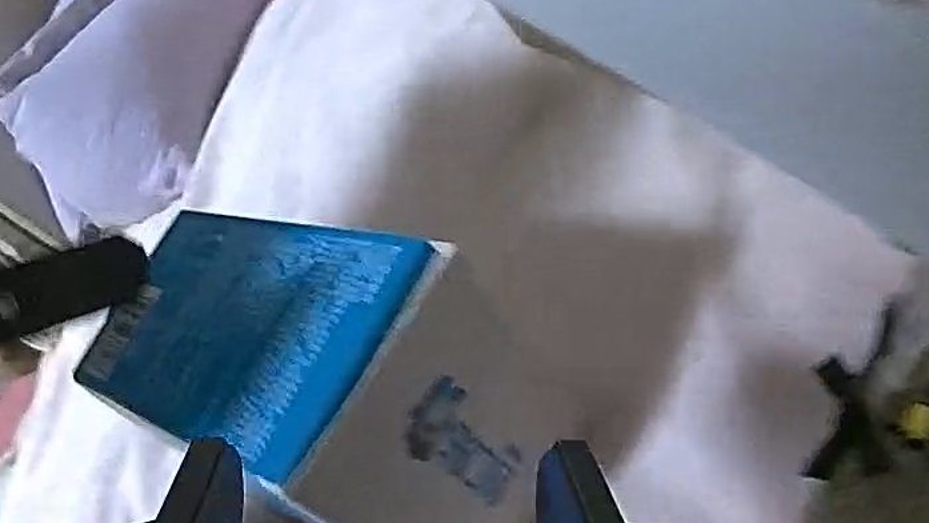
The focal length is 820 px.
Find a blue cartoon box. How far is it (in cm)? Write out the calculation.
Position in the image: (375, 402)
Endpoints: (273, 502), (433, 242)
Size in the image = sqrt((433 - 273)**2 + (502 - 242)**2) = 305 px
Real size ~ 6.1 cm
Depth = focal length * real size / size in the image = 820 * 6.1 / 305 = 16.4 cm
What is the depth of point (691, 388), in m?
0.20
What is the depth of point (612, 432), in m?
0.20
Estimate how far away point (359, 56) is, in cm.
35.9
